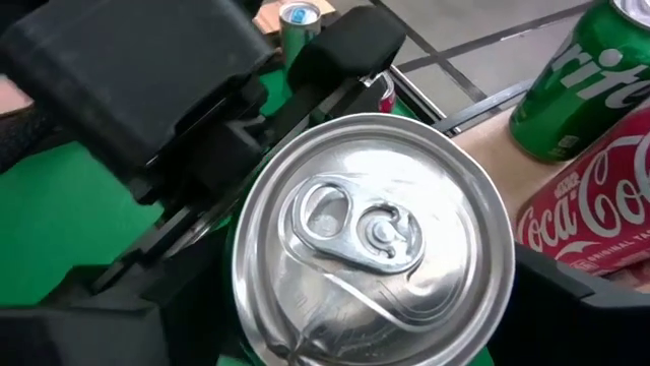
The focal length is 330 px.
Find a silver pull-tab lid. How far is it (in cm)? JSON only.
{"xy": [378, 242], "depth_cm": 6.9}
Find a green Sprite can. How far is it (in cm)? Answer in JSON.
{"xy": [592, 84], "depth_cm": 21.7}
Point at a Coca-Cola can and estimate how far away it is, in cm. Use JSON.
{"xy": [583, 220], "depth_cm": 18.6}
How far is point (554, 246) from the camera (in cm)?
21.1
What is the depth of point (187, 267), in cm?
8.0
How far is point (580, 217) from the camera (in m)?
0.188
